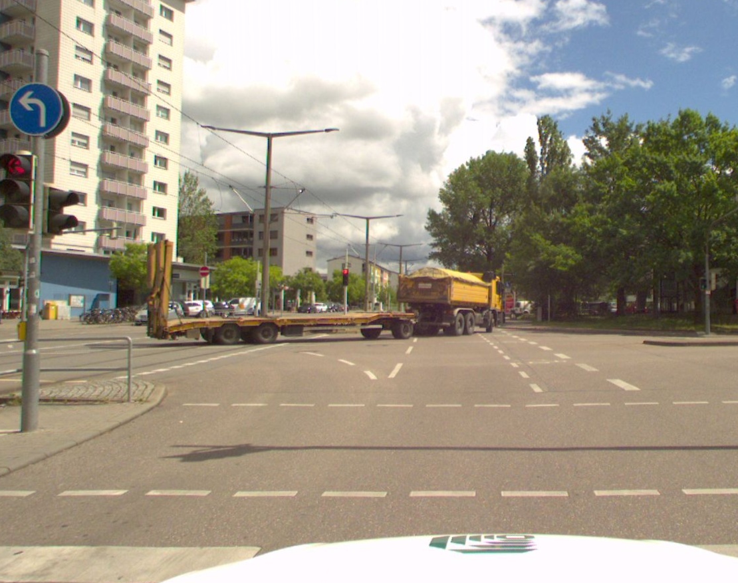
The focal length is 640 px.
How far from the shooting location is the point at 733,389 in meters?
9.30

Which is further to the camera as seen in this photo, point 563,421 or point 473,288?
point 473,288

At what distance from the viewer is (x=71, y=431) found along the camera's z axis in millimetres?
7828

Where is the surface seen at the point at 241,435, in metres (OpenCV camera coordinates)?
(-1.34, 1.58, 7.54)

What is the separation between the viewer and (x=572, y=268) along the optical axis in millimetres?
39768

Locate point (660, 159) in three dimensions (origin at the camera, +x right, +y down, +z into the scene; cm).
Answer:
(1586, -706, 3271)

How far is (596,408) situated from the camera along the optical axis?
27.2 ft

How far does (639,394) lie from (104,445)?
7.04 metres

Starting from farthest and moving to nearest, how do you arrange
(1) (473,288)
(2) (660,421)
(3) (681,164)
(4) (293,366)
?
(3) (681,164)
(1) (473,288)
(4) (293,366)
(2) (660,421)

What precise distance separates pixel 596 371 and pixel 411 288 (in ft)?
54.6

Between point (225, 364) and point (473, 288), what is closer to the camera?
point (225, 364)

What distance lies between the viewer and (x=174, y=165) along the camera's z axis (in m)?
76.6

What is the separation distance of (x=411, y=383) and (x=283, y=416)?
3345 millimetres

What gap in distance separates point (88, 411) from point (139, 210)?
2655 inches

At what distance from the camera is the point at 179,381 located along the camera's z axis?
1249 centimetres

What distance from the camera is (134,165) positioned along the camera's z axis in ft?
234

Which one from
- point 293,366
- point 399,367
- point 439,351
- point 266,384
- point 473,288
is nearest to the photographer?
point 266,384

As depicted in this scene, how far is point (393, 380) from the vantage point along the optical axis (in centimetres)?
1189

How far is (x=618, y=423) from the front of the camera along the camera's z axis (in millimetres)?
7240

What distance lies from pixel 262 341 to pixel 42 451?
16.8m

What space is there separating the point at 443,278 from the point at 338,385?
1708 cm

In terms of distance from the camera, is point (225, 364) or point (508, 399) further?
point (225, 364)

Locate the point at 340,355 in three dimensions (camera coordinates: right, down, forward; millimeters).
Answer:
(-608, 1730, 17853)
